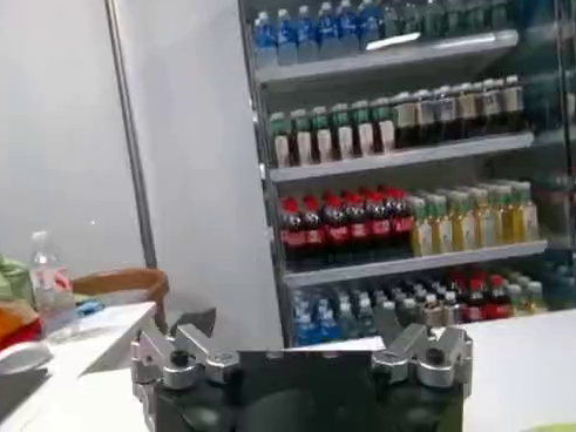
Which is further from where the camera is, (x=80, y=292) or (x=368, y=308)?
(x=80, y=292)

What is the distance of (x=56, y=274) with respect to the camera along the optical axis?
751 mm

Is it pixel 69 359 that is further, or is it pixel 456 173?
pixel 456 173

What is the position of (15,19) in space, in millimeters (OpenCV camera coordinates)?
(-1308, -943, 1803)

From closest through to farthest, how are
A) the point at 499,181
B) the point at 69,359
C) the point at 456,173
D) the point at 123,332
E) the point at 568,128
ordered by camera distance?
the point at 69,359 < the point at 123,332 < the point at 568,128 < the point at 499,181 < the point at 456,173

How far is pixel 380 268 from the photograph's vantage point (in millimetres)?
1289

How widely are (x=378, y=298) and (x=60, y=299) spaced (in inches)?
40.49

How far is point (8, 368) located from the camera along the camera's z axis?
0.62 metres

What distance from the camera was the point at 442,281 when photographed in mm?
1485

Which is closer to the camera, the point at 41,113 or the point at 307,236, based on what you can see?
the point at 307,236

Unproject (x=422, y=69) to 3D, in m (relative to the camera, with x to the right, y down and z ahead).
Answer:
(0.503, -0.545, 1.470)

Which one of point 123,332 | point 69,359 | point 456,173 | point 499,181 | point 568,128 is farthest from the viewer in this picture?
point 456,173

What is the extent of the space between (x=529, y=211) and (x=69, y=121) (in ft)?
6.53

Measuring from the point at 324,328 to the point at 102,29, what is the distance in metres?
1.70

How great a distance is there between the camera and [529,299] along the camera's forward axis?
4.397 feet

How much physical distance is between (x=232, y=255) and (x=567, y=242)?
131.0 centimetres

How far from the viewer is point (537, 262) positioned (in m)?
1.40

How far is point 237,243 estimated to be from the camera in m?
1.86

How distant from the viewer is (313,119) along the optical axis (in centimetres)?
131.8

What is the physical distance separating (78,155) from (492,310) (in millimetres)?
1892

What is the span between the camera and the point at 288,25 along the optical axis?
1.32 m

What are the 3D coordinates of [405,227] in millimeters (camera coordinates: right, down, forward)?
(393, 38, 1317)

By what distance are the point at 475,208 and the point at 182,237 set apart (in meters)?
1.28
